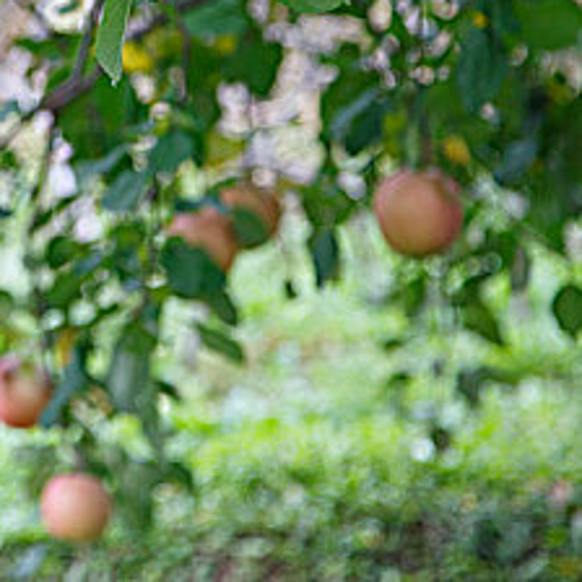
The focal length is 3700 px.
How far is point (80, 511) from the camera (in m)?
3.906
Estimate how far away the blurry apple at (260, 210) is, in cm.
390.2
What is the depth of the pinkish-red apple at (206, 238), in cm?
382.8
